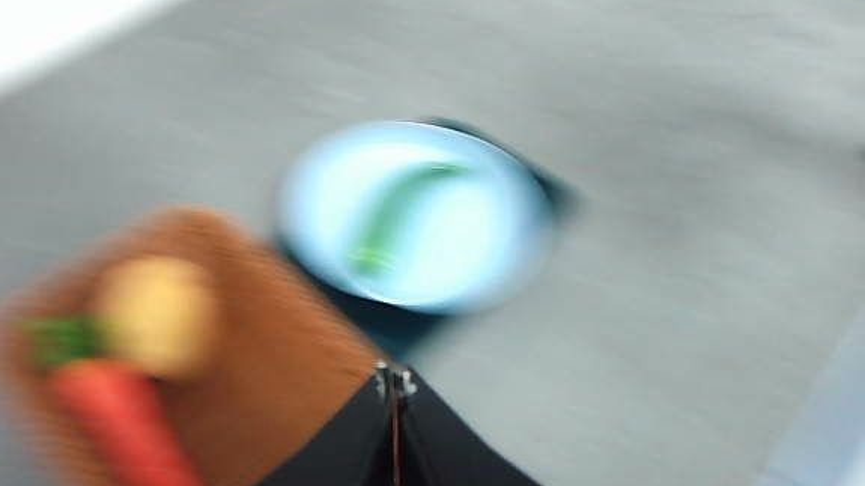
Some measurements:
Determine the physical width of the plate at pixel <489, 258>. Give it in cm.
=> roughly 24.5 cm
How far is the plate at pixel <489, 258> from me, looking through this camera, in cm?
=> roughly 58.0 cm
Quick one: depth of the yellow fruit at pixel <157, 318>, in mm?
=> roughly 473 mm
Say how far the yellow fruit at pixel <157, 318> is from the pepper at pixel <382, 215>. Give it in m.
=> roughly 0.221 m
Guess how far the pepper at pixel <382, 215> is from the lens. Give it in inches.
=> roughly 24.1 in
